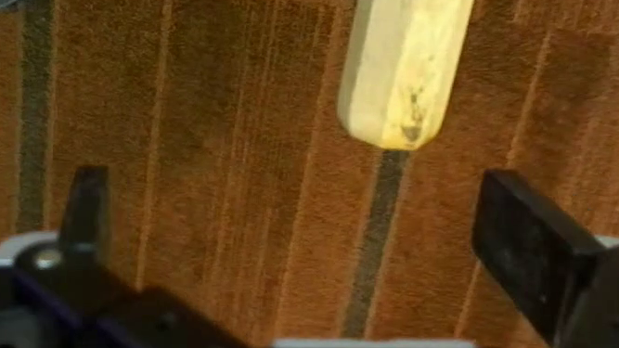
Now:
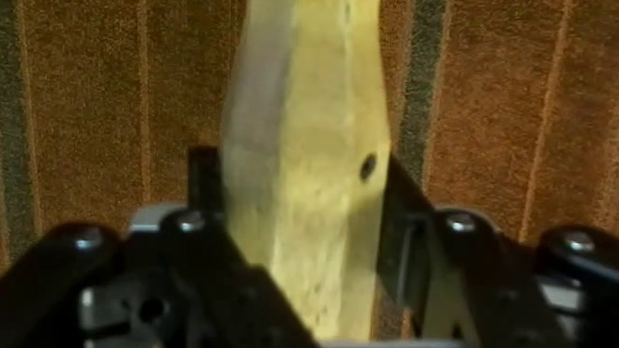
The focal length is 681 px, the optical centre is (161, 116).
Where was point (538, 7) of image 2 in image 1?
[515, 62]
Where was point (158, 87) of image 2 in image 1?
[171, 95]
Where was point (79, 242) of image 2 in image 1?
on the gripper
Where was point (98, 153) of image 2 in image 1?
[110, 148]
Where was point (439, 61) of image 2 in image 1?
hidden
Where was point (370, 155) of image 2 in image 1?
moved
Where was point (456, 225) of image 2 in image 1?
on the gripper
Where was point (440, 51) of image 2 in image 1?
hidden
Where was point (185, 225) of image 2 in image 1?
on the gripper
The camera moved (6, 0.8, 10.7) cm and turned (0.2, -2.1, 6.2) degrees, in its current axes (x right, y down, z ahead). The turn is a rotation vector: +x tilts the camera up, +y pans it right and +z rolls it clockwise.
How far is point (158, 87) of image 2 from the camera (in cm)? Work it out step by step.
In image 1: (171, 95)
Lens distortion: small
Without the rotation = (171, 95) rotated by (-0.2, 2.1, -6.2) degrees = (194, 95)
Disparity in x = 194 - 158 = 36 px
Pixels from centre = 194 - 161 = 33 px
Depth = (focal length * move right - pixels from centre * move ahead) / disparity = (681 * 6 - 33 * 10.7) / 36 = (4086 - 353.1) / 36 = 3732.9 / 36 = 103.7 cm
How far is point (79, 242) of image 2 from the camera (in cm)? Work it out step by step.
In image 1: it moves with the camera, so can't triangulate
Depth: about 11.8 cm
